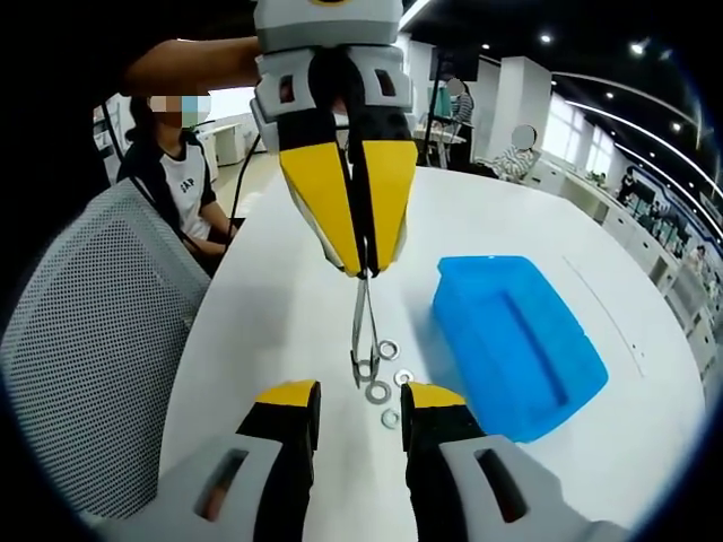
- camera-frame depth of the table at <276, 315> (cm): 21.1
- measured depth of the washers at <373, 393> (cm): 16.2
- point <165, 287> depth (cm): 18.6
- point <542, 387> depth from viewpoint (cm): 15.7
